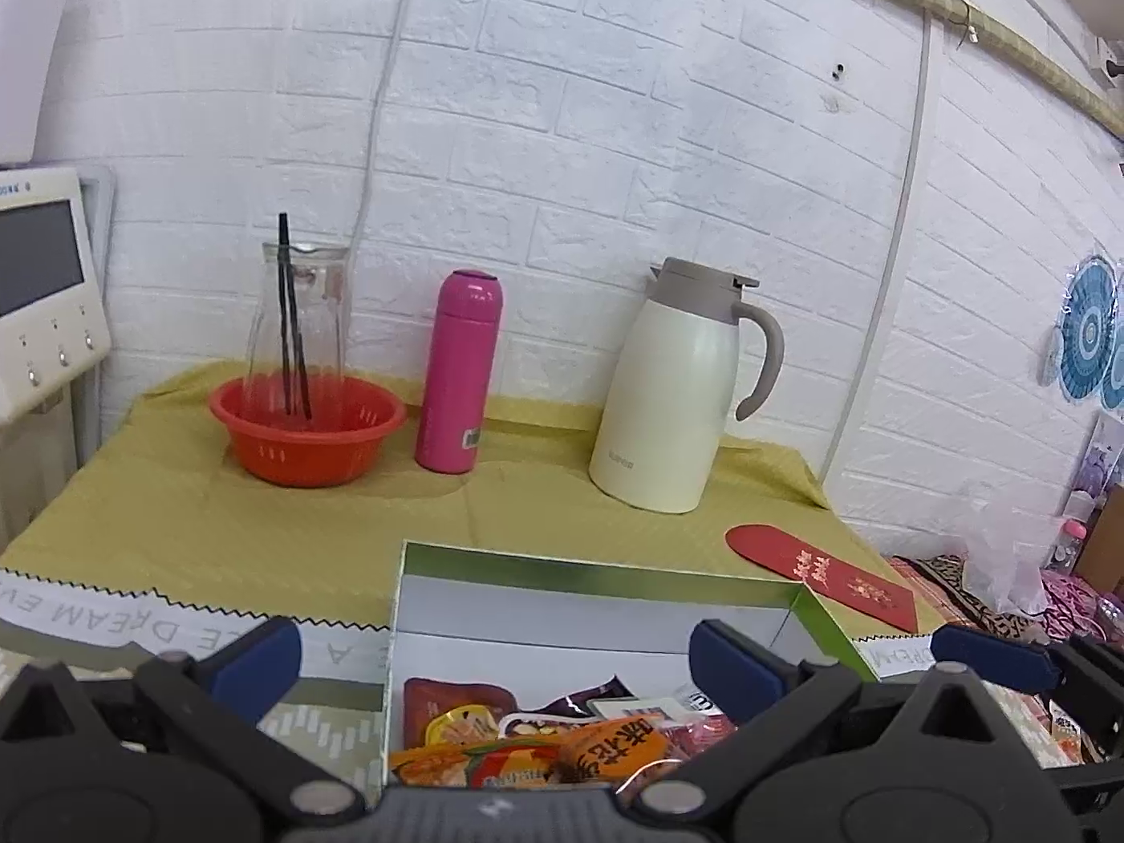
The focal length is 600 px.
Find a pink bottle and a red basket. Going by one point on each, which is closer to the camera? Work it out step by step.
Pink bottle: pixel (471, 301), depth ≈ 54.2 cm
Red basket: pixel (279, 456), depth ≈ 48.5 cm
Depths: 48.5 < 54.2
Closer to the camera: red basket
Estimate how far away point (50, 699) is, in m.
0.071
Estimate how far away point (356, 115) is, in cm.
52.3
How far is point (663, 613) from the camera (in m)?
0.378
